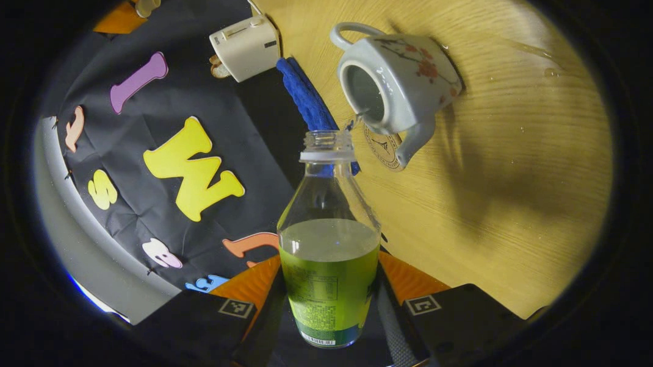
Depth of the round coaster at (381,146) from the viewer?
Options: 260 millimeters | 120 millimeters

260 millimeters

How long would a straight line from the round coaster at (381,146) to the white flowered teapot at (409,81) be?
Options: 789 millimeters | 185 millimeters | 382 millimeters

185 millimeters

Length of the straight line joining the spot at pixel (478,197) and the spot at pixel (464,71)?
Options: 123 millimeters | 190 millimeters

123 millimeters

Tell which is farther away: the white flowered teapot at (409,81) or the spot at pixel (241,91).
Options: the white flowered teapot at (409,81) | the spot at pixel (241,91)

the spot at pixel (241,91)

Which is at a greater distance from the camera, the spot at pixel (429,213) or the spot at pixel (196,146)?
Options: the spot at pixel (429,213) | the spot at pixel (196,146)

the spot at pixel (196,146)

Which sits further from the lens, the spot at pixel (418,169) or the spot at pixel (478,197)?
Options: the spot at pixel (418,169) | the spot at pixel (478,197)

the spot at pixel (418,169)

